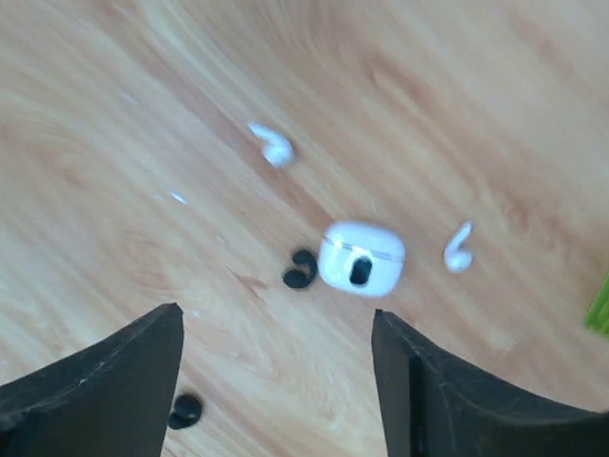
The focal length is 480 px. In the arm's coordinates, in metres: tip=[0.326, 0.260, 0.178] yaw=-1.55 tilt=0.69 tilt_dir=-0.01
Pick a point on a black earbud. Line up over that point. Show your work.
Black earbud: pixel (300, 276)
Spot straight below the gripper: (282, 239)
Offset right in the picture ≈ 0.011 m
Offset up in the picture ≈ -0.024 m
Picture right, in the arm's axes = (cos(yaw), sin(yaw)) = (cos(-1.55), sin(-1.55)) = (0.021, -1.000)
Picture up, in the arm's axes = (-sin(yaw), cos(yaw)) = (1.000, 0.021)
Move = offset right * picture right + offset up * picture up = 0.011 * (0.021, -1.000) + (-0.024) * (1.000, 0.021) = (-0.024, -0.012) m
Target = tip + move = (0.326, 0.260) + (-0.024, -0.012) = (0.302, 0.248) m
Length of the move = sqrt((-0.024)^2 + (-0.012)^2) = 0.027 m
Lined up before the move (within 0.02 m)? 0.027 >= 0.02, so no
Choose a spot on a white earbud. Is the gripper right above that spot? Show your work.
White earbud: pixel (457, 258)
Spot straight below the gripper: (282, 239)
Offset right in the picture ≈ 0.114 m
Offset up in the picture ≈ -0.011 m
Picture right, in the arm's axes = (cos(yaw), sin(yaw)) = (cos(-1.55), sin(-1.55)) = (0.021, -1.000)
Picture up, in the arm's axes = (-sin(yaw), cos(yaw)) = (1.000, 0.021)
Move = offset right * picture right + offset up * picture up = 0.114 * (0.021, -1.000) + (-0.011) * (1.000, 0.021) = (-0.009, -0.114) m
Target = tip + move = (0.326, 0.260) + (-0.009, -0.114) = (0.317, 0.146) m
Length of the move = sqrt((-0.009)^2 + (-0.114)^2) = 0.114 m
Lined up (within 0.02 m)? 0.114 >= 0.02, so no
